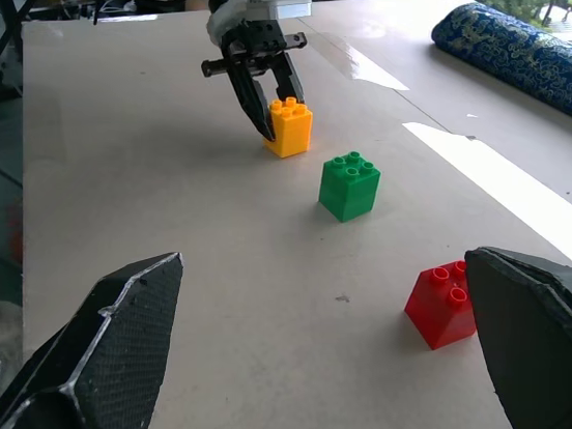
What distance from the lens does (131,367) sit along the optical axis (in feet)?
0.233

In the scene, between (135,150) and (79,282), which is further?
(135,150)

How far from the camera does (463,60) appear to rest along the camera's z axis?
525 millimetres

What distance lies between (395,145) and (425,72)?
18.6cm

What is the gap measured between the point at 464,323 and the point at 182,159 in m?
0.246

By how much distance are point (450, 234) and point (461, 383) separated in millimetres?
113

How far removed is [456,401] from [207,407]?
0.123m

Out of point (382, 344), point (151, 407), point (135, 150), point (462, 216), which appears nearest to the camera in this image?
point (151, 407)

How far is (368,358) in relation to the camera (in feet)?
0.710

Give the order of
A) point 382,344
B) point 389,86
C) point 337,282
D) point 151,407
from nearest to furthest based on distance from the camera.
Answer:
1. point 151,407
2. point 382,344
3. point 337,282
4. point 389,86

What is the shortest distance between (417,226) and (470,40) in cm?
34.0

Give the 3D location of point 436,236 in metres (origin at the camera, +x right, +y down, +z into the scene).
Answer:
(0.107, 0.016, 0.286)

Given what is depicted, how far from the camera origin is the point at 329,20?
0.620 m

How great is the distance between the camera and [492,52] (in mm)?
484

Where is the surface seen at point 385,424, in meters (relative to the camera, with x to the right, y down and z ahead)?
(0.048, 0.101, 0.191)

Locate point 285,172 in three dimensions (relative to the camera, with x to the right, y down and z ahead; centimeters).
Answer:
(0.0, -3.4, 33.4)

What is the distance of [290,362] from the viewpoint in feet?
0.699

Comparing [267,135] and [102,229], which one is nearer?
[102,229]

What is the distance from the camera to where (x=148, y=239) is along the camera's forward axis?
0.898 feet

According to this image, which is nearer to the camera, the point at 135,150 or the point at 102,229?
the point at 102,229

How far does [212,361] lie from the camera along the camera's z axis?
212 millimetres

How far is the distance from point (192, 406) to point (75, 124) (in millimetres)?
293

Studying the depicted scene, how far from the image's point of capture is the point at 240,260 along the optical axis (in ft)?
0.866
